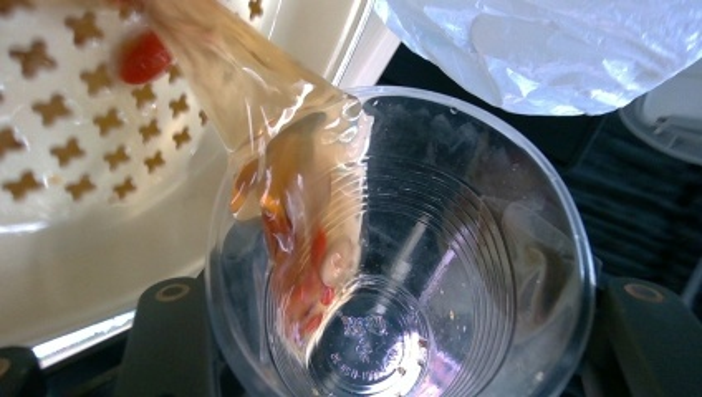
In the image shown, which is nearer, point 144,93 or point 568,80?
point 144,93

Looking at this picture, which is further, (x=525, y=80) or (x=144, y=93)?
(x=525, y=80)

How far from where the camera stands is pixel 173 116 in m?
0.108

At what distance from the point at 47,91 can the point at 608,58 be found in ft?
0.735

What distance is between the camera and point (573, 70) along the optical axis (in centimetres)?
19.6

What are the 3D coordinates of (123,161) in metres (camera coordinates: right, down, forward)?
(-0.064, -0.010, 0.101)

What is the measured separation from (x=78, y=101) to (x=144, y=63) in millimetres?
18

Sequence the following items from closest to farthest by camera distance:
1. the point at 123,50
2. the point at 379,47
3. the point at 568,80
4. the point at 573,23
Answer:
the point at 123,50 < the point at 573,23 < the point at 568,80 < the point at 379,47

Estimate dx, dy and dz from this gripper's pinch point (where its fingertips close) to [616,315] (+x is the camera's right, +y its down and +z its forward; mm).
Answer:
(39, 14, -49)

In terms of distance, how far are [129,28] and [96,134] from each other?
2.8 centimetres

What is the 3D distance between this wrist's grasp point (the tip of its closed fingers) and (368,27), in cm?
37.1

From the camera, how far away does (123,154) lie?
0.100 m

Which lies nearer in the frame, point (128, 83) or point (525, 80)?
point (128, 83)

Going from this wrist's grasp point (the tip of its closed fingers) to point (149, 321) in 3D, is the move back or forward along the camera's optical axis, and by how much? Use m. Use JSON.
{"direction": "back", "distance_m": 0.050}

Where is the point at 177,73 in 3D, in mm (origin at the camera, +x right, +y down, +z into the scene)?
(-49, -35, 102)

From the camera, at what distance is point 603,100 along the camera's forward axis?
0.204 meters

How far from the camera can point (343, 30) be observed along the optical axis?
0.123m

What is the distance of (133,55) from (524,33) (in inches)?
7.26

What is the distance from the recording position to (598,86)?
19.7cm

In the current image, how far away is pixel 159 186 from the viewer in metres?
0.118

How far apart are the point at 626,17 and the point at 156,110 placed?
19.3 centimetres

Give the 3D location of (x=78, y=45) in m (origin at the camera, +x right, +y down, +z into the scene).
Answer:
(-0.058, -0.033, 0.076)

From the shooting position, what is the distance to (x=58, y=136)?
0.273ft

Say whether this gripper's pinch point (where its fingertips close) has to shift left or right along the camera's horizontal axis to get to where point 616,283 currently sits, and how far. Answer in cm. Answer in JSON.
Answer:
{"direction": "right", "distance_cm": 4.4}

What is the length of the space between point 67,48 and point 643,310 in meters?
0.123

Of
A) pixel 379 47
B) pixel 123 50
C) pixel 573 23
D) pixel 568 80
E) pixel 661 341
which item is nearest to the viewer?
pixel 661 341

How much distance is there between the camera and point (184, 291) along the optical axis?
0.070 m
